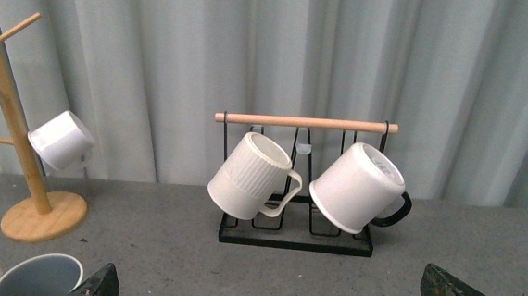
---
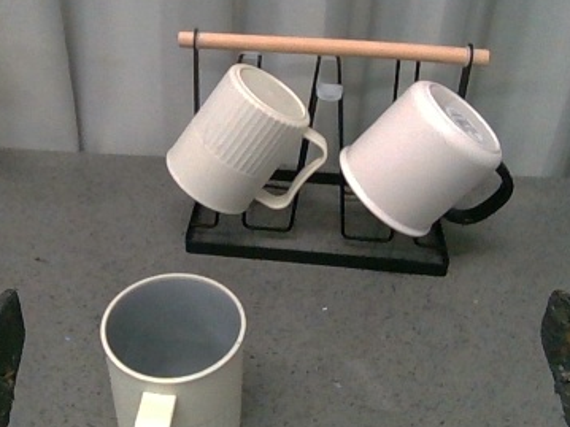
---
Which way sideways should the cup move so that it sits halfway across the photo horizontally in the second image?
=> right
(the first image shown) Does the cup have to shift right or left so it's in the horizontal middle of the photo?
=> right
